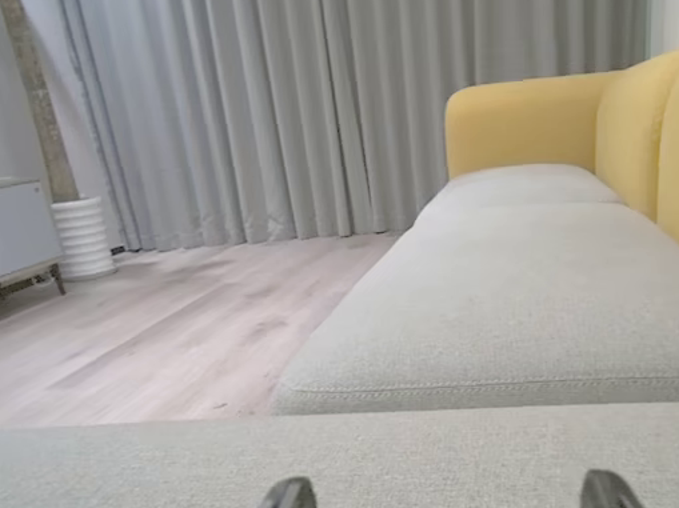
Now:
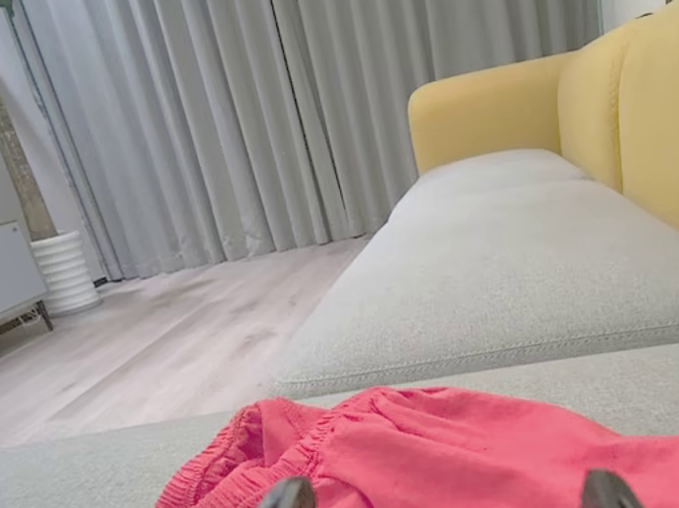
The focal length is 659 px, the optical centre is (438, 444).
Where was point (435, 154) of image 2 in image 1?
[468, 159]
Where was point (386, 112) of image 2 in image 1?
[422, 111]
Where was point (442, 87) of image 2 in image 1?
[481, 92]
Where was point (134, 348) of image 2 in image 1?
[143, 323]
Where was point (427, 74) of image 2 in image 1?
[468, 77]
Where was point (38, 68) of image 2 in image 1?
[77, 29]
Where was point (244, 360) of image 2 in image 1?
[254, 348]
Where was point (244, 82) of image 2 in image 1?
[283, 65]
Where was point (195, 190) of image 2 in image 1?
[222, 168]
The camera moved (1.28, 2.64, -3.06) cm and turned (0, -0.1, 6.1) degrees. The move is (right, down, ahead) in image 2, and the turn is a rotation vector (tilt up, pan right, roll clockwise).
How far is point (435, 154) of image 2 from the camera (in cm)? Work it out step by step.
Same point in image 1: (468, 159)
Lens distortion: small
Corrected for the turn = (468, 159) rotated by (0, 0.1, -6.1) degrees = (439, 157)
Shift in x = 439 − 435 = 4 px, too small to triangulate
Estimated depth ≈ 279.1 cm
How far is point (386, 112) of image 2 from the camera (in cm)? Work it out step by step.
Same point in image 1: (422, 111)
Lens distortion: small
Corrected for the turn = (422, 111) rotated by (0, 0.1, -6.1) degrees = (388, 115)
Shift in y = 115 − 112 = 3 px, too small to triangulate
Estimated depth ≈ 348.1 cm
